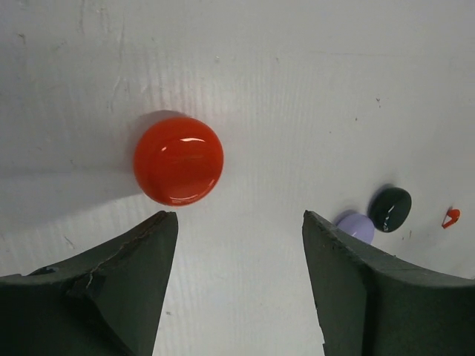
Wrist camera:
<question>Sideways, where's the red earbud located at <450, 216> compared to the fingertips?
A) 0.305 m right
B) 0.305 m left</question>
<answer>A)</answer>
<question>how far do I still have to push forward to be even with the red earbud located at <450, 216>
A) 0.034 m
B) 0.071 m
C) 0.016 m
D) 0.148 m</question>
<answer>D)</answer>
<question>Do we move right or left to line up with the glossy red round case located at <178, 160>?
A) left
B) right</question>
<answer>A)</answer>
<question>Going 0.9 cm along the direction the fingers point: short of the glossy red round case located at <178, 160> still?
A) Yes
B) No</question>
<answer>A)</answer>
